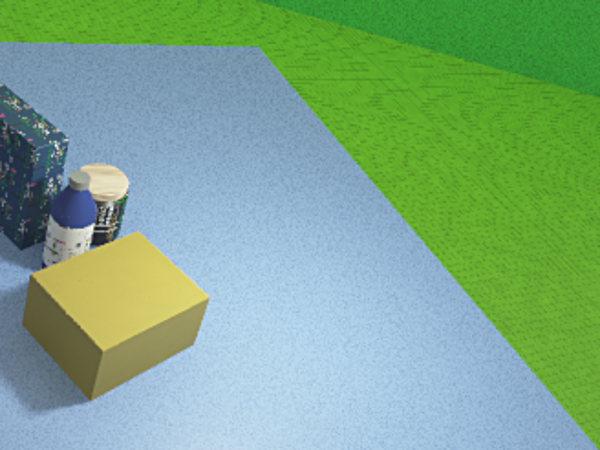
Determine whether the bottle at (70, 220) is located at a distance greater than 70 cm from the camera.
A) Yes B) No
A)
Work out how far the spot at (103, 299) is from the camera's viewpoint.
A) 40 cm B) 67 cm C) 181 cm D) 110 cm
D)
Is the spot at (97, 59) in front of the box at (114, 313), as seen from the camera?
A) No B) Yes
A)
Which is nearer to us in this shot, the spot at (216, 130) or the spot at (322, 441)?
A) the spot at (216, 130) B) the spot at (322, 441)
B)
